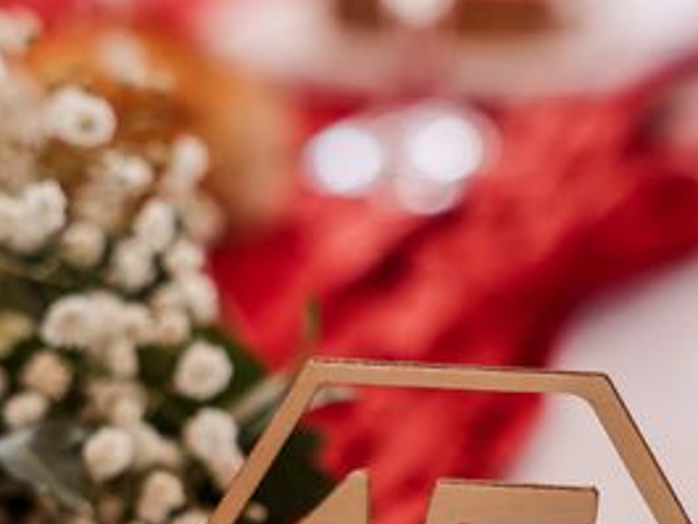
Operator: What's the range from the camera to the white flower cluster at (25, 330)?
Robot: 66.5 centimetres
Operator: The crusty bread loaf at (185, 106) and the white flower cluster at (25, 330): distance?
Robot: 31.2 centimetres
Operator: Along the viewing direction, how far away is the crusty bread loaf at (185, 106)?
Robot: 96.2 centimetres
